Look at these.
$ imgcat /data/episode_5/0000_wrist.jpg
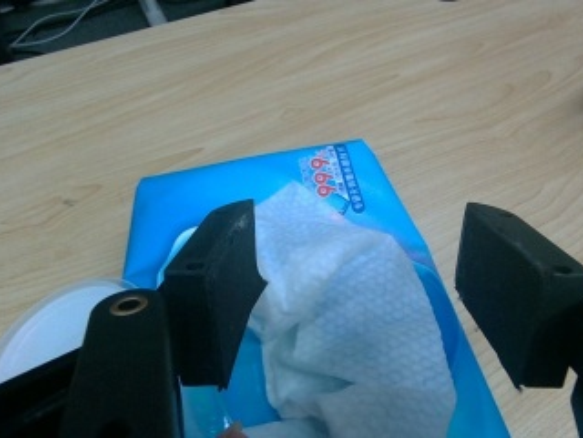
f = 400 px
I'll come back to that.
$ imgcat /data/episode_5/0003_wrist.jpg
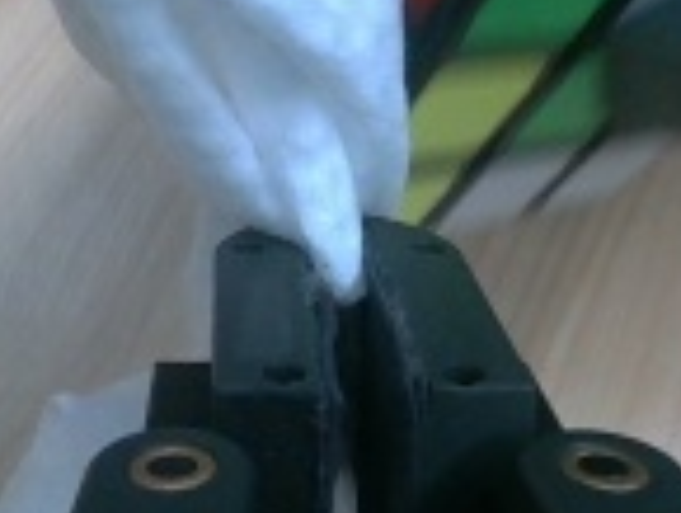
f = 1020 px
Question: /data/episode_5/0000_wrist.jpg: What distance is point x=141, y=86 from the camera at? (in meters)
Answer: In camera coordinates, point x=141, y=86 has a depth of 0.345 meters.

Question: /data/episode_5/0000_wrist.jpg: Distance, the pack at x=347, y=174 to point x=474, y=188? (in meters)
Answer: The real-world distance between the pack at x=347, y=174 and point x=474, y=188 is approximately 0.118 meters.

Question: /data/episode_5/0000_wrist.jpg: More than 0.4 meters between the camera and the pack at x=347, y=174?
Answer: No

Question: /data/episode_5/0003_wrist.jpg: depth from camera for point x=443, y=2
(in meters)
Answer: Point x=443, y=2 appears at a camera distance of 0.095 meters.

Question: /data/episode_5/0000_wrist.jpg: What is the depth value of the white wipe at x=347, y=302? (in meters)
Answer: In camera coordinates, the white wipe at x=347, y=302 has a depth of 0.133 meters.

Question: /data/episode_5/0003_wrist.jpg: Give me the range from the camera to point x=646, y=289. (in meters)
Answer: The camera's distance to point x=646, y=289 comes out to 0.226 meters.

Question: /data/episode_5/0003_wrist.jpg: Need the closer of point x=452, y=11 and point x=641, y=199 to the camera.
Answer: For point x=452, y=11 versus point x=641, y=199, closer to the camera is point x=452, y=11.

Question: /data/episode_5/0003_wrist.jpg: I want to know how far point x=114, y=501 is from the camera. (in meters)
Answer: The z-distance from the camera to point x=114, y=501 is 0.067 meters.

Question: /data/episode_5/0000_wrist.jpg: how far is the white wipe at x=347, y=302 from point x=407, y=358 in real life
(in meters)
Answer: The direct distance between point x=407, y=358 and the white wipe at x=347, y=302 works out to 0.037 meters.

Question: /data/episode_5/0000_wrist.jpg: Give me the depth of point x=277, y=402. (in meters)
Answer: The camera sees point x=277, y=402 at a depth of 0.121 meters.

